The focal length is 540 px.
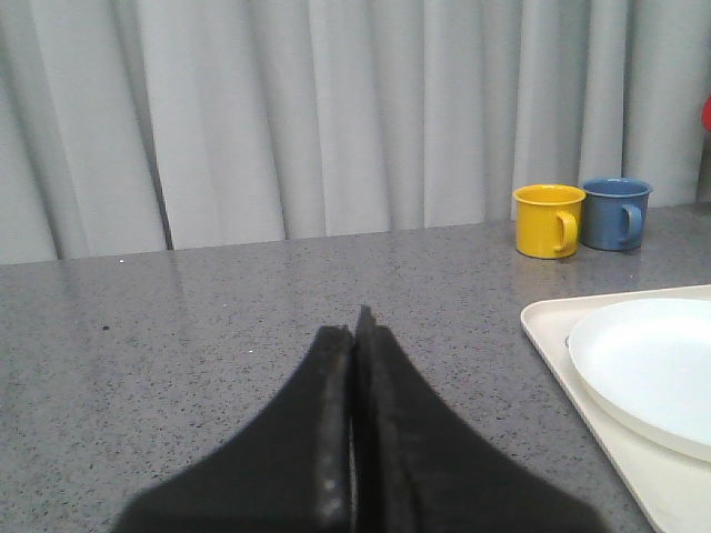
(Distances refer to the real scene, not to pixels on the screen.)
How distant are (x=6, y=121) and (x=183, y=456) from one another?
537mm

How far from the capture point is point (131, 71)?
2.236 feet

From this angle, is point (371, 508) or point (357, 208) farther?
point (357, 208)

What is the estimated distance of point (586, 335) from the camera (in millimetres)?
445

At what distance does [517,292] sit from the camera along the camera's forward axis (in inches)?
21.86

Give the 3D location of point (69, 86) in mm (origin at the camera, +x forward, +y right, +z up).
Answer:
(661, -345, 188)

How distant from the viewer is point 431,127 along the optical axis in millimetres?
710

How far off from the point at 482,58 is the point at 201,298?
45.3cm

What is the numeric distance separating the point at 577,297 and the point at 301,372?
497 millimetres

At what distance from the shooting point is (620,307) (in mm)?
471

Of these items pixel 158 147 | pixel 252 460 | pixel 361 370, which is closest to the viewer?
pixel 252 460

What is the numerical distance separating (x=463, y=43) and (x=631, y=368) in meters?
0.439

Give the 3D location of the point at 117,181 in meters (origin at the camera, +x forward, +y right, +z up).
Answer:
(0.710, -0.310, 0.078)

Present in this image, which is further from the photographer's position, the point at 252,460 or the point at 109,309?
the point at 109,309

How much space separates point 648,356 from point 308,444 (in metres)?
0.433

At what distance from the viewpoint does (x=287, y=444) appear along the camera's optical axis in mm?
72

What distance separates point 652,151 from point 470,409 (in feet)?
1.715

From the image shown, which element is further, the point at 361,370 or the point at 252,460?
the point at 361,370

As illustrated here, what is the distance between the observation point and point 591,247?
0.651 m

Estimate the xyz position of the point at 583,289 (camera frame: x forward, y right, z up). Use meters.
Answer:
(0.553, 0.229, -0.048)

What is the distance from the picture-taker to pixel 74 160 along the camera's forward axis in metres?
0.693

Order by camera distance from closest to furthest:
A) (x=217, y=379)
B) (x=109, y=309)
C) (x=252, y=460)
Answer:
(x=252, y=460) → (x=217, y=379) → (x=109, y=309)

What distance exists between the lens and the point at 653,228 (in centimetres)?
69.6
